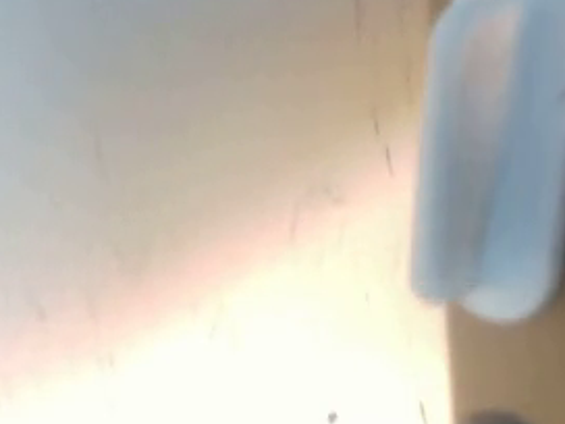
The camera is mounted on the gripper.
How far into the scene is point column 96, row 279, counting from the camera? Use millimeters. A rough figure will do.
261 millimetres
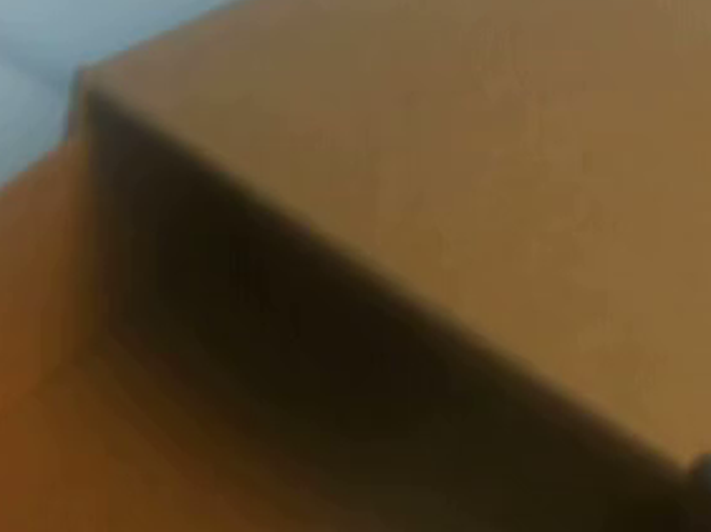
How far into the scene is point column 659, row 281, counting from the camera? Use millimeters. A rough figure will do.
467 millimetres
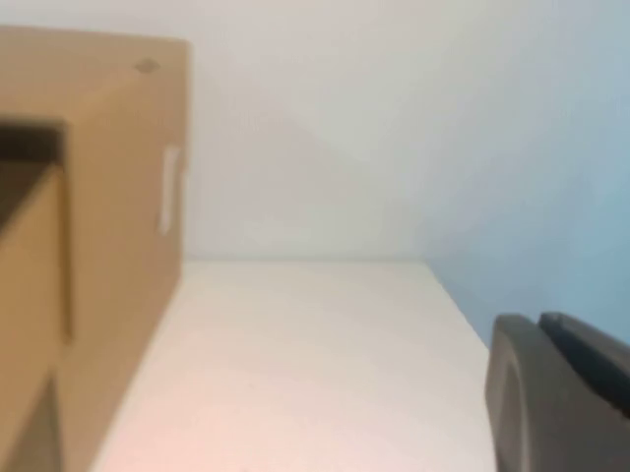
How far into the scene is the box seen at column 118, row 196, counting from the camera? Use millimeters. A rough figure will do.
405 millimetres
